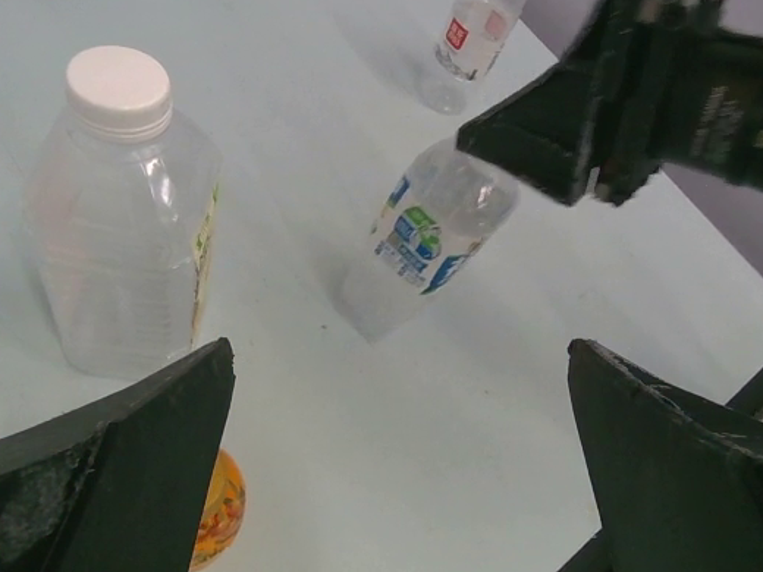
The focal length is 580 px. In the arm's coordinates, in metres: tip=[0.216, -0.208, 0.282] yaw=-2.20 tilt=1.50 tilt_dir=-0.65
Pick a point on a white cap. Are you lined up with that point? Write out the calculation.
White cap: at (119, 87)
Spot straight below the gripper: (265, 547)
Offset right in the picture ≈ -0.104 m
Offset up in the picture ≈ 0.126 m
Picture right, in the arm's axes = (cos(yaw), sin(yaw)) = (cos(-2.20), sin(-2.20)) = (-0.589, -0.808)
Picture up, in the arm's axes = (-sin(yaw), cos(yaw)) = (0.808, -0.589)
Move = offset right * picture right + offset up * picture up = -0.104 * (-0.589, -0.808) + 0.126 * (0.808, -0.589) = (0.163, 0.010) m
Target = tip + move = (0.216, -0.208) + (0.163, 0.010) = (0.379, -0.198) m
Length of the move = sqrt(0.163^2 + 0.010^2) = 0.163 m
Lined up (within 0.02 m)? 0.163 >= 0.02, so no
